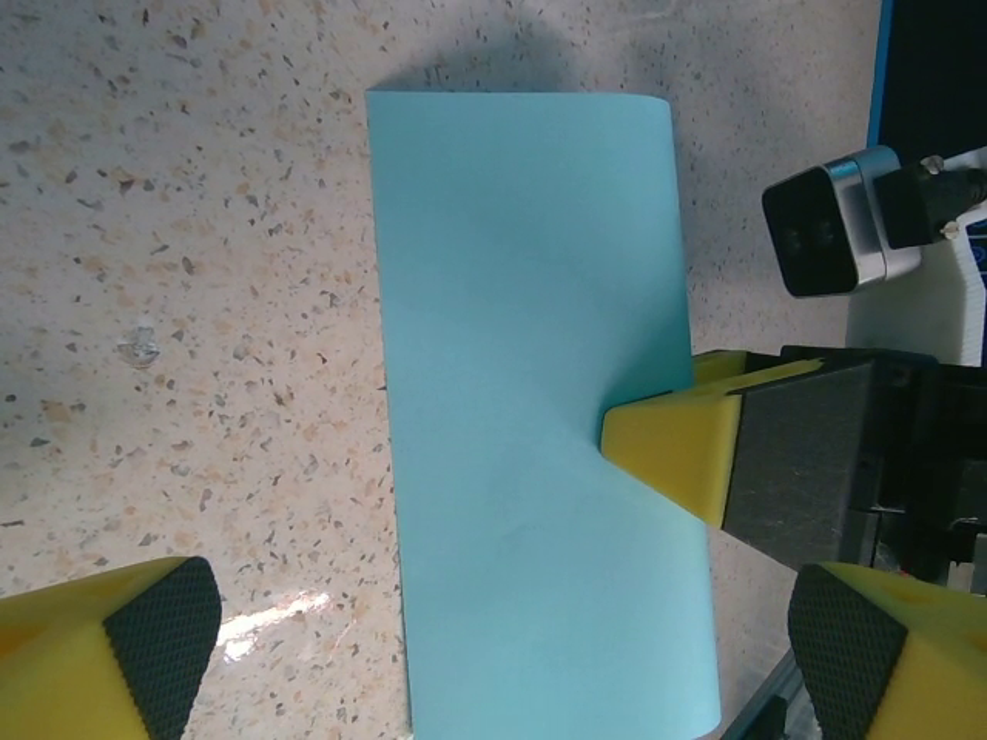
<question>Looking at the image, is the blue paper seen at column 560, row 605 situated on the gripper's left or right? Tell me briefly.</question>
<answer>The blue paper is positioned to the gripper's right.</answer>
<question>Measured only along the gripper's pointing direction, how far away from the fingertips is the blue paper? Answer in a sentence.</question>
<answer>The along-axis distance from the fingertips to the blue paper works out to 6.2 cm.</answer>
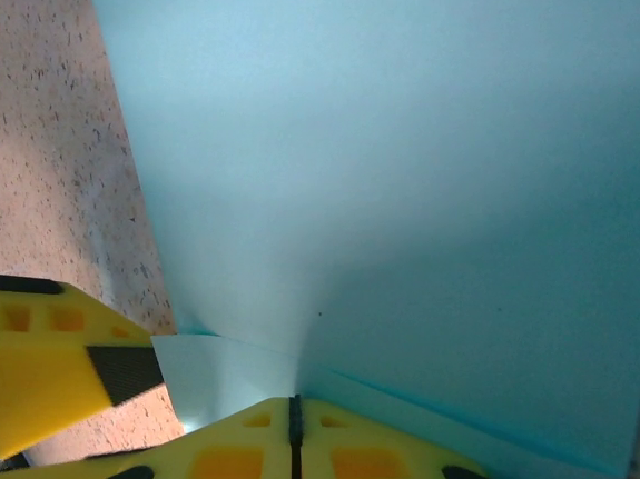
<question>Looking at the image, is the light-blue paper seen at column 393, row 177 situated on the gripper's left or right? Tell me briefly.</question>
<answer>The light-blue paper is positioned to the gripper's right.</answer>
